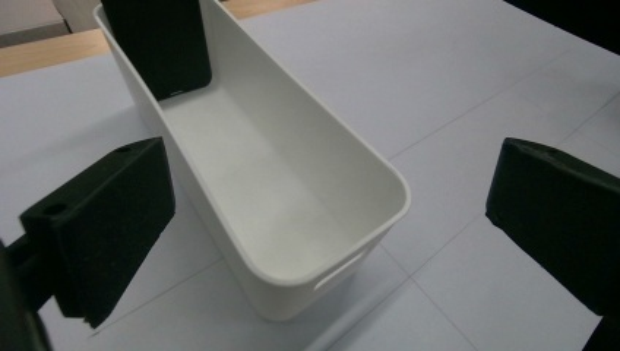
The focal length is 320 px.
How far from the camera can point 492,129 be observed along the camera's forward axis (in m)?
0.36

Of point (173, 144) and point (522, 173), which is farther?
point (173, 144)

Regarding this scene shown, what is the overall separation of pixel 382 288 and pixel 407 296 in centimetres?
1.9

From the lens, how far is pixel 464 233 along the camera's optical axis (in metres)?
0.27

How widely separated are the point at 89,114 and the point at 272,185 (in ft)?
0.64

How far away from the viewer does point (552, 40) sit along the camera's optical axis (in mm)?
509

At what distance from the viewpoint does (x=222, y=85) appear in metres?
0.34

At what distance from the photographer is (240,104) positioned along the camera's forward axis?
0.32 meters

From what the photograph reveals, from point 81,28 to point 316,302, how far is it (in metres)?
1.81

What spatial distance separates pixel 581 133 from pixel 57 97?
581 mm

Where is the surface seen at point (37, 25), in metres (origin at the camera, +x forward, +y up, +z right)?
(1.356, 0.646, -1.172)

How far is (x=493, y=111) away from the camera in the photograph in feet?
1.25

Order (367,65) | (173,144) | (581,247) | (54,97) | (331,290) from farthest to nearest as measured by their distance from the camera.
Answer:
1. (367,65)
2. (54,97)
3. (331,290)
4. (173,144)
5. (581,247)

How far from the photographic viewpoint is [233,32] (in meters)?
0.27

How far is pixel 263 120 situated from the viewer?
11.46 inches

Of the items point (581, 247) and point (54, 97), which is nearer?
point (581, 247)

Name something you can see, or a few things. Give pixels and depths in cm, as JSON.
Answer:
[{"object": "case", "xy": [161, 44], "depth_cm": 29.1}, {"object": "bin", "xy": [293, 198], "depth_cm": 27.0}]

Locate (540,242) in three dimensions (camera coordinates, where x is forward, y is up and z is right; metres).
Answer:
(0.074, -0.016, 0.054)
